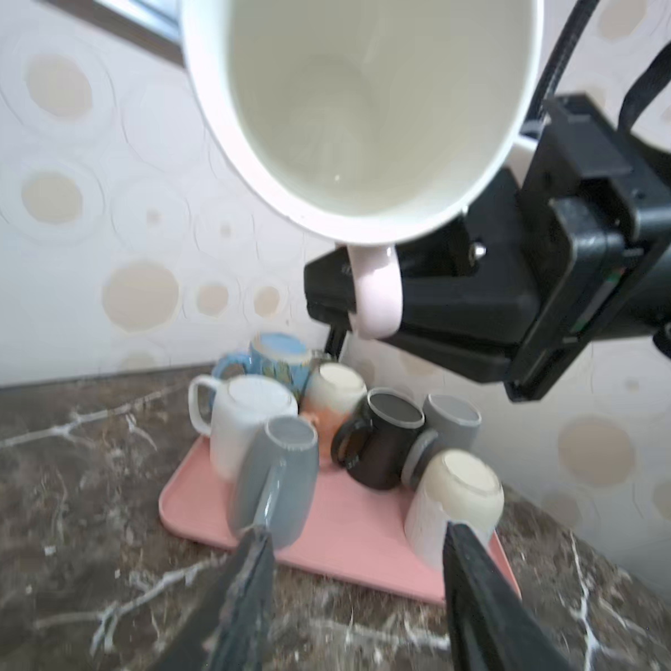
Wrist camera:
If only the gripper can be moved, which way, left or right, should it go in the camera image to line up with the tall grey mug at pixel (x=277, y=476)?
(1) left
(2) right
1
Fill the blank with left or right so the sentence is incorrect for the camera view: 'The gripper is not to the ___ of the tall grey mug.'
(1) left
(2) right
2
